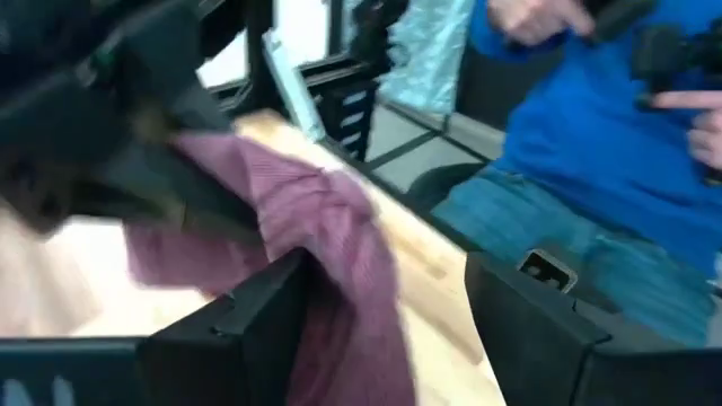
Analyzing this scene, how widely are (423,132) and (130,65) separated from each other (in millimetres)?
2305

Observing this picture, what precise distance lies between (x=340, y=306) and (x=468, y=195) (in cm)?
57.0

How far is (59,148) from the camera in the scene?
8.5cm

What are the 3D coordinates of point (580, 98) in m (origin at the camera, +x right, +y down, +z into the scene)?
(0.341, -0.170, 0.570)

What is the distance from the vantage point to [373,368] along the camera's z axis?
105 mm

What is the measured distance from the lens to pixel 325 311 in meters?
0.103

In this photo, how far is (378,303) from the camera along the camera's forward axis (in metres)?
0.101

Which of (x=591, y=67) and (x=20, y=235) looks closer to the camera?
(x=20, y=235)

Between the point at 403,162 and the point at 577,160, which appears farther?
the point at 403,162

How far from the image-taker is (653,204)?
1.666ft

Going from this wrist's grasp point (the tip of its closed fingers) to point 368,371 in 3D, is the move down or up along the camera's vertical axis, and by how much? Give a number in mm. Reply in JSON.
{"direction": "down", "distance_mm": 28}

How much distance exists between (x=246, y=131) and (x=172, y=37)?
0.404 m

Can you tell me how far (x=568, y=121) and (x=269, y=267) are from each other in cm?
62.0

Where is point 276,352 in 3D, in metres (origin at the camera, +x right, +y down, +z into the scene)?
(-0.018, 0.031, 0.077)

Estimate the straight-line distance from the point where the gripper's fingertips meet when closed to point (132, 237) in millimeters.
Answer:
92

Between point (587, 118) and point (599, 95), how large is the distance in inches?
1.48

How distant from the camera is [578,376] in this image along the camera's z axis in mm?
60

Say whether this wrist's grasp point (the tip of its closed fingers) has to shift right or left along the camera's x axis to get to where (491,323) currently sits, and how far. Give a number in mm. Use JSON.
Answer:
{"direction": "right", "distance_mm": 21}

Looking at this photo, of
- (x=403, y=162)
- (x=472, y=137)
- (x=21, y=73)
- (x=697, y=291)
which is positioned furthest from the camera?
(x=472, y=137)

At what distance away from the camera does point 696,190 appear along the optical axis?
0.493 metres

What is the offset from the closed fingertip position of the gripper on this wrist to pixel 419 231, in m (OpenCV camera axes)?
(0.049, 0.008, 0.283)

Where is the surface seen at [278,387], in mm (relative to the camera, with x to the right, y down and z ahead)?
(-19, 39, 79)

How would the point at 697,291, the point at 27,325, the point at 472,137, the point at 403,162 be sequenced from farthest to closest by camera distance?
the point at 472,137 → the point at 403,162 → the point at 697,291 → the point at 27,325

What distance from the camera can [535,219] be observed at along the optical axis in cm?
55.7

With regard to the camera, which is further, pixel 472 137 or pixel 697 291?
pixel 472 137

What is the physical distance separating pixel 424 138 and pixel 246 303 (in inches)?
89.82

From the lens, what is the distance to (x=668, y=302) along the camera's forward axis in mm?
486
